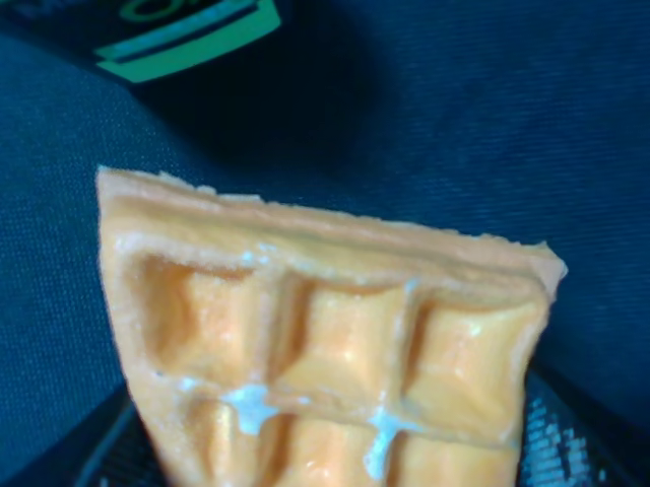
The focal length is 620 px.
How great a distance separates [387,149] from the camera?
0.681 ft

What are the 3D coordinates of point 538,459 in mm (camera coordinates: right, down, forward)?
(38, 38, 112)

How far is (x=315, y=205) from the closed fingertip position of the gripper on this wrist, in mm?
102

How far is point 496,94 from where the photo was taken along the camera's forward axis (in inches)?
8.02

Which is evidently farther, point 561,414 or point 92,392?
point 92,392

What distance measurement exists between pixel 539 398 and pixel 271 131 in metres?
0.131

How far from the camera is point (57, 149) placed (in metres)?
0.214

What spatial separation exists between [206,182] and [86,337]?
2.75 inches

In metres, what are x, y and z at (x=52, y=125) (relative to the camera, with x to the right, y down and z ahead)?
(-0.094, -0.041, 0.213)

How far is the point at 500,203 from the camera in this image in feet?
0.680

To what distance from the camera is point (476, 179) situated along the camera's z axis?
20.8 centimetres

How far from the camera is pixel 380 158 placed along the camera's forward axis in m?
0.208

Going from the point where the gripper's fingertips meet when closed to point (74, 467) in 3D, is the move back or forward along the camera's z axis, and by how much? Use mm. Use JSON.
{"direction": "back", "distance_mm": 31}

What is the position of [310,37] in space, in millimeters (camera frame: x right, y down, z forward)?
(-6, -69, 206)

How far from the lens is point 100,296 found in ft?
0.718

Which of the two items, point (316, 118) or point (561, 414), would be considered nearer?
point (561, 414)

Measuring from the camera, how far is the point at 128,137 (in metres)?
0.210

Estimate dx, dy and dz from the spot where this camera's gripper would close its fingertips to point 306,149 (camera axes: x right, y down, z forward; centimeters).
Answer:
(-1.0, -6.2, 8.9)

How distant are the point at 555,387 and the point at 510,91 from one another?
0.402 feet

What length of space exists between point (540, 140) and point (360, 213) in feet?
0.210

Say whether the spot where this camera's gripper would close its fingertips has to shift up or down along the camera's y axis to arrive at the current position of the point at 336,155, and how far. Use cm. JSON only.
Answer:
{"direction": "up", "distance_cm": 6.0}

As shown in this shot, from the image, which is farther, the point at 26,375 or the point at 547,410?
the point at 26,375

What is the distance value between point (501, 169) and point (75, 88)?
0.146 m

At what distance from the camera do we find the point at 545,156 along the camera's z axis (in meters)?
0.206

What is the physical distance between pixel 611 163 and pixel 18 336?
0.212m
